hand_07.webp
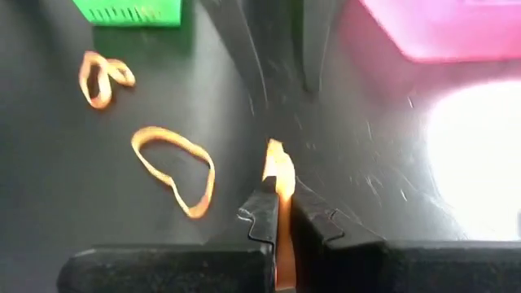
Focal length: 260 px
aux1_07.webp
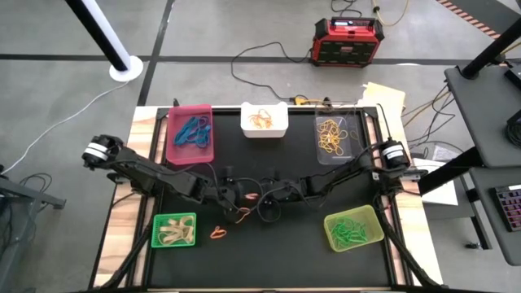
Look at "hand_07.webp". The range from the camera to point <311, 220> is 69 millimeters.
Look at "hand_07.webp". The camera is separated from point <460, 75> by 273 millimeters.
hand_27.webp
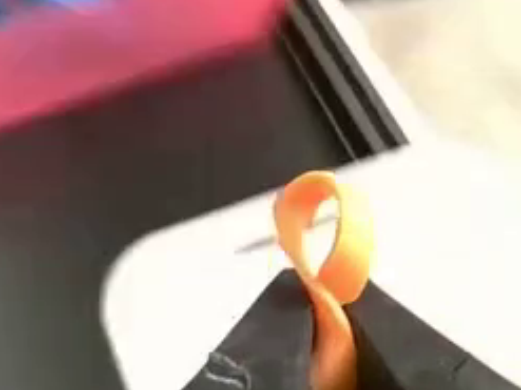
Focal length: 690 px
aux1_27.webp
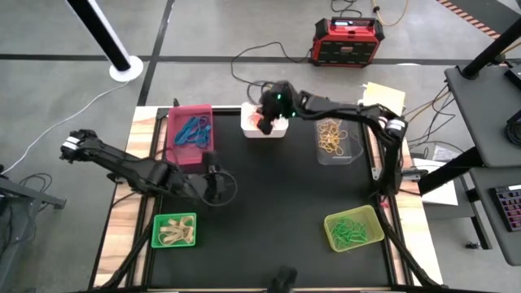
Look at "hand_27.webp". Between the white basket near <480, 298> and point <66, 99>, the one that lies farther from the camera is point <66, 99>.
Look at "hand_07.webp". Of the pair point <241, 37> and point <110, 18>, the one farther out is point <110, 18>.
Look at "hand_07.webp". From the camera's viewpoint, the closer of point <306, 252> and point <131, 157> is point <306, 252>.
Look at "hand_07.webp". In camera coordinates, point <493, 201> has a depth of 188 millimeters.
